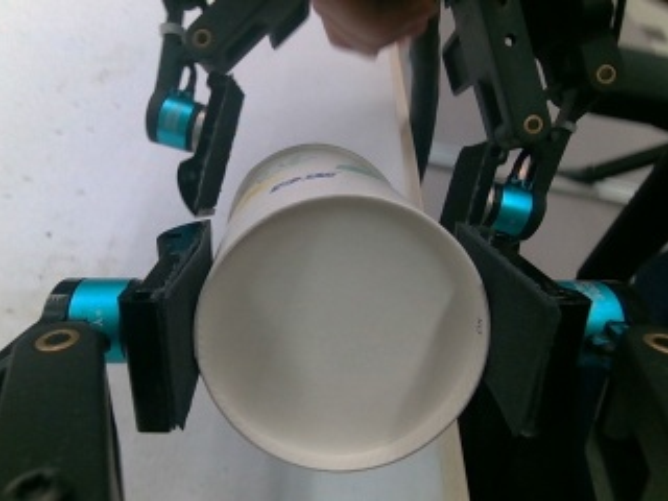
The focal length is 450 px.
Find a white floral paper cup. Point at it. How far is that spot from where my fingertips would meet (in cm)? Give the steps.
Where the fingertips would meet: at (331, 279), depth ≈ 11.4 cm
White floral paper cup: at (341, 322), depth ≈ 8.4 cm
Forward = object depth - fingertip depth = 8.4 - 11.4 = -3.0 cm
Right of the fingertips ≈ -0.1 cm
Down from the fingertips ≈ 0.6 cm
Distance = √(forward² + right² + down²) = √((-3.0)² + (-0.1)² + 0.6²) = 3.1 cm
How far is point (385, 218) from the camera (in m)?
0.080
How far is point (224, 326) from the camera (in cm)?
8.3
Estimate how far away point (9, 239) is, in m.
0.233
